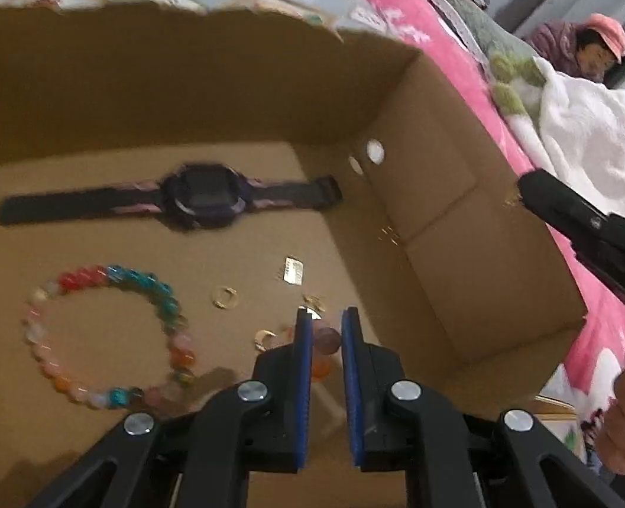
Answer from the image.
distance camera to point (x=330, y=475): 5 in
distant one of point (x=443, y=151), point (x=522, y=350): point (x=443, y=151)
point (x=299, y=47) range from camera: 7 in
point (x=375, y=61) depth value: 9 in
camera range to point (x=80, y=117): 7 in
